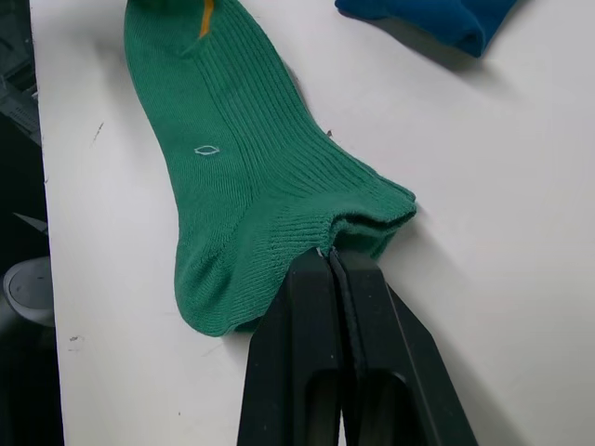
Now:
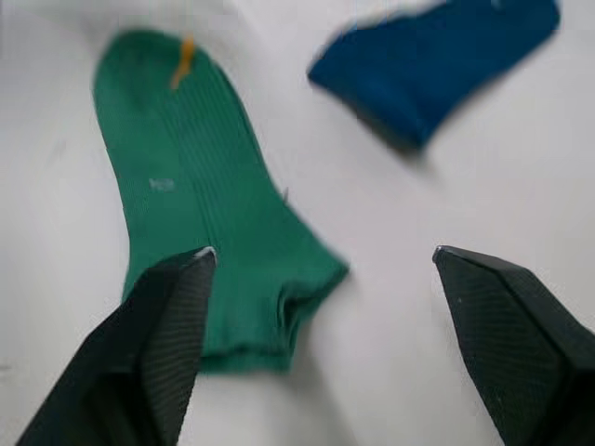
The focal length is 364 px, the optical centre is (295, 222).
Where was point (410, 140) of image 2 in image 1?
[466, 49]
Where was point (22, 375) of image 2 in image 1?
[90, 348]
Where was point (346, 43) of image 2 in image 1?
out of view
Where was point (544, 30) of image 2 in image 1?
out of view
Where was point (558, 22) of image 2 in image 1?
out of view
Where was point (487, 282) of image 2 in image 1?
on the gripper
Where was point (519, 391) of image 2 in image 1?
on the gripper
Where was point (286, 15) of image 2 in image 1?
out of view
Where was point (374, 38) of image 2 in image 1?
out of view
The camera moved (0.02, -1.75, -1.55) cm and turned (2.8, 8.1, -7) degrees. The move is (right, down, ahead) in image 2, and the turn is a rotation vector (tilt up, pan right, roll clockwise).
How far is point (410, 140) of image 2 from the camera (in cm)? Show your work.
Same point in image 1: (466, 49)
Lens distortion: small
With the camera's turn undone = (466, 49) rotated by (-2.8, -8.1, 7) degrees = (421, 97)
Disparity in y = 97 − 140 = -43 px
Pixels from centre = 97 − 222 = -125 px
Depth = (focal length × move down − pixels from centre × move ahead) ÷ disparity = (364 × (-1.75) − (-125) × (-1.55)) ÷ (-43) = (-637 − 193.75) ÷ (-43) = -830.75 ÷ (-43) = 19.3 cm
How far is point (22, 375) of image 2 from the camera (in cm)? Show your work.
Same point in image 1: (90, 348)
Lens distortion: small
With the camera's turn undone = (90, 348) rotated by (-2.8, -8.1, 7) degrees = (-6, 350)
Disparity in x = -6 − 22 = -28 px
Pixels from centre = -6 − 295 = -301 px
Depth = (focal length × move right − pixels from centre × move ahead) ÷ disparity = (364 × 0.02 − (-301) × (-1.55)) ÷ (-28) = (7.28 − 466.55) ÷ (-28) = -459.27 ÷ (-28) = 16.4 cm
